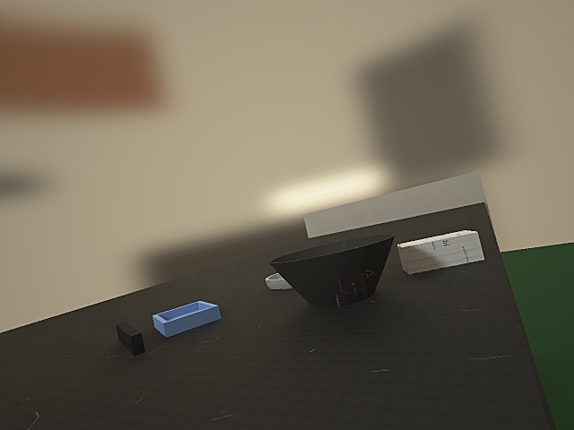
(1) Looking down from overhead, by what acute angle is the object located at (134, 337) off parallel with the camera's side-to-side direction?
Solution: 55 deg
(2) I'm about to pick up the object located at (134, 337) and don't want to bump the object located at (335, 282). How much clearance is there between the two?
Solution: 138mm
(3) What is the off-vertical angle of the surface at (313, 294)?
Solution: 33 deg
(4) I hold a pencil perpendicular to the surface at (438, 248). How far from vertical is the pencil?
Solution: 90 deg
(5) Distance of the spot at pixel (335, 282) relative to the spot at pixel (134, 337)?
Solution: 195mm
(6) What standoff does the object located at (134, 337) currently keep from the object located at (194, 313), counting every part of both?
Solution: 26mm
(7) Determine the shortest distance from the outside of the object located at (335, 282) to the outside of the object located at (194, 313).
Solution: 84mm
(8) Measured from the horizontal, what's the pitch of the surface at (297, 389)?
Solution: 0 deg
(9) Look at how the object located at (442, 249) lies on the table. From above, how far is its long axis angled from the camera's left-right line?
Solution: 10 deg
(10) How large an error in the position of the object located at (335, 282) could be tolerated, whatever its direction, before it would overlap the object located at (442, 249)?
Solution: 31mm
